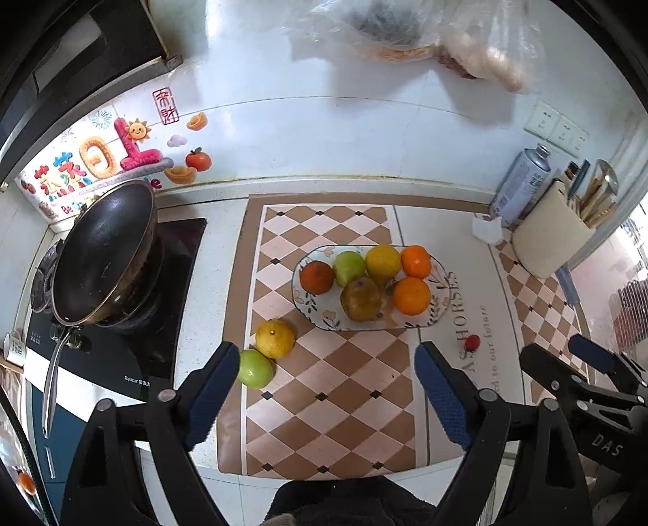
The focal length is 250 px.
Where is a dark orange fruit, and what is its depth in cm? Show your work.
Location: (316, 276)
Edge pixels: (300, 283), (333, 272)
Span in the image = √((333 - 300)² + (283 - 272)²) = 35 px
True span ≈ 5.4 cm
Depth = focal length · true span / span in the image = 250 · 5.4 / 35 = 38.6 cm
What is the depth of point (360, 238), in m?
0.48
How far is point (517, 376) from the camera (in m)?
0.34
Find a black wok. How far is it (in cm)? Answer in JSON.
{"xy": [118, 238], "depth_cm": 38.9}
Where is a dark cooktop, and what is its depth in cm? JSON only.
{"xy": [136, 364], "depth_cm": 33.9}
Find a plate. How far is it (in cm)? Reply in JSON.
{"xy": [322, 309], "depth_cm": 40.1}
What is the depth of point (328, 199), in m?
0.53
